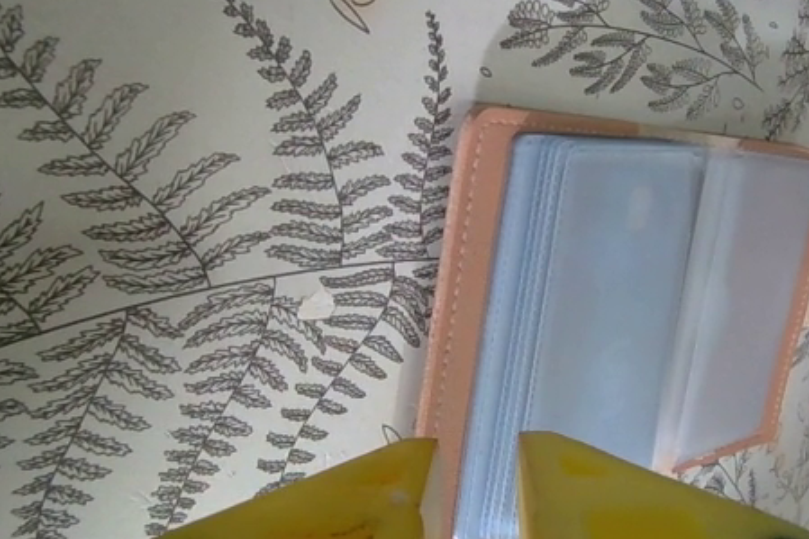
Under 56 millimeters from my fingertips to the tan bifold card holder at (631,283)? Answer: No
